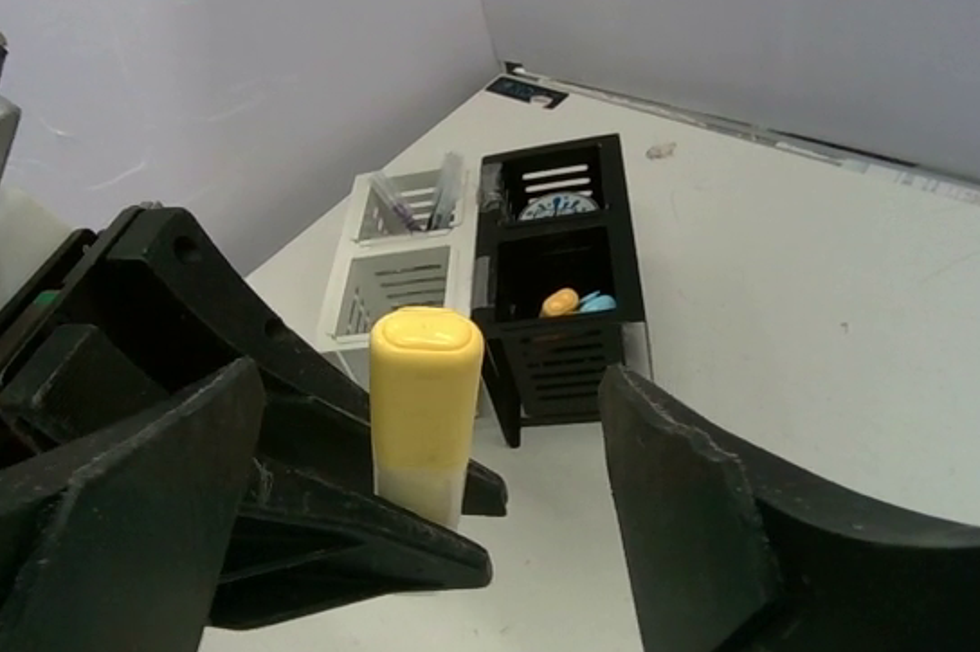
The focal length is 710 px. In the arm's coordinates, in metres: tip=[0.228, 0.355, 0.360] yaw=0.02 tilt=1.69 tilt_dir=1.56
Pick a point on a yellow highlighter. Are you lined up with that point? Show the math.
Yellow highlighter: at (424, 348)
Where the gripper would land if lowered vertically: (428, 382)
Offset right in the image ≈ 0.003 m
Offset up in the image ≈ 0.000 m
Image right, in the arm's axes = (cos(yaw), sin(yaw)) = (cos(0.02), sin(0.02)) = (1.000, 0.020)
Image up, in the arm's axes = (-sin(yaw), cos(yaw)) = (-0.020, 1.000)
Move = offset right * image right + offset up * image up = 0.003 * (1.000, 0.020) + 0.000 * (-0.020, 1.000) = (0.003, 0.000) m
New position = tip + move = (0.228, 0.355) + (0.003, 0.000) = (0.231, 0.355) m
Length of the move = sqrt(0.003^2 + 0.000^2) = 0.003 m
Lined up (within 0.02 m)? 0.003 < 0.02, so yes
